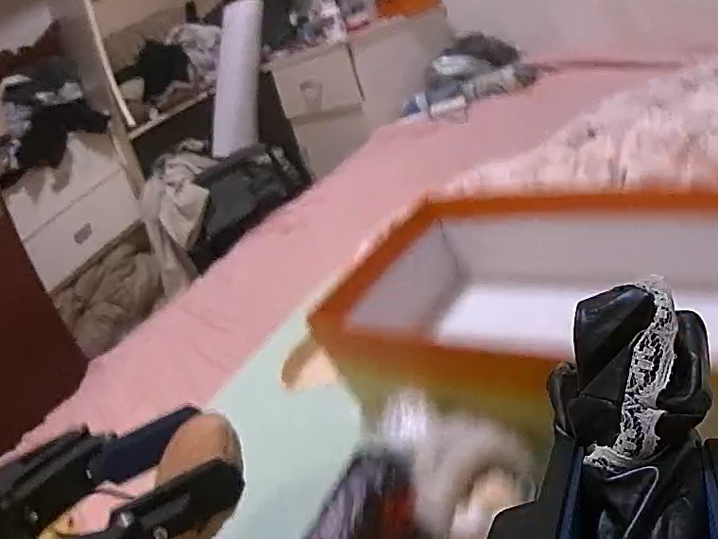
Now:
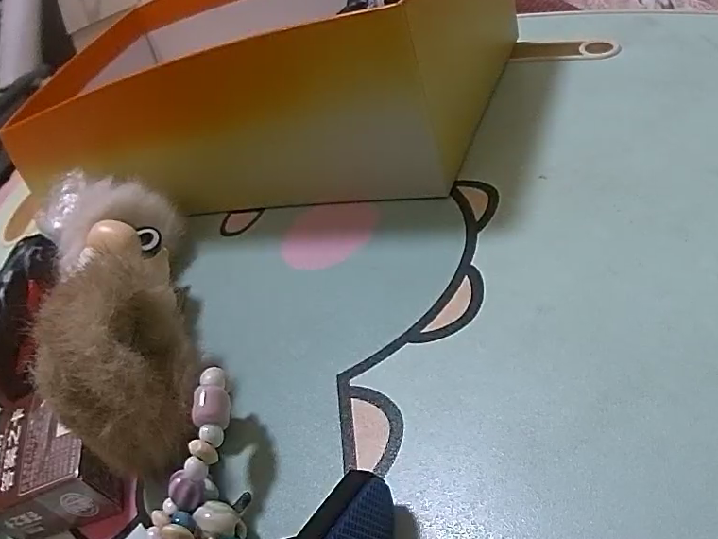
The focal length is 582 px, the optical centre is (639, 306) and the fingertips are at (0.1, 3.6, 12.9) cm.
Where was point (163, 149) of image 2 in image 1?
[512, 396]
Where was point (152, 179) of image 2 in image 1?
[500, 415]
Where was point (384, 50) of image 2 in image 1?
out of view
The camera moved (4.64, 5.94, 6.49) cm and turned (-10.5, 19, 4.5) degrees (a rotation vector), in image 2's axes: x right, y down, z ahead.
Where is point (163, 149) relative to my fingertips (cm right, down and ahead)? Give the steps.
Same point in image 1: (512, 396)
Lens distortion: too large to triangulate
Depth by eye ~ 15.3 cm
Right of the camera ~ -17.3 cm
Down from the camera ~ -5.7 cm
From the fingertips = (right, down, depth) - fingertips = (-17.3, -5.7, 15.3) - (0.1, 3.6, 12.9) = (-17.4, -9.3, 2.4) cm
Between the fingers? no
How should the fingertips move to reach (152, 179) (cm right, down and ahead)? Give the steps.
Same point in image 1: (500, 415)
Lens distortion: too large to triangulate
Depth by eye ~ 16.3 cm
Right of the camera ~ -19.0 cm
Down from the camera ~ -5.0 cm
From the fingertips = (right, down, depth) - fingertips = (-19.0, -5.0, 16.3) - (0.1, 3.6, 12.9) = (-19.1, -8.6, 3.4) cm
Between the fingers? no
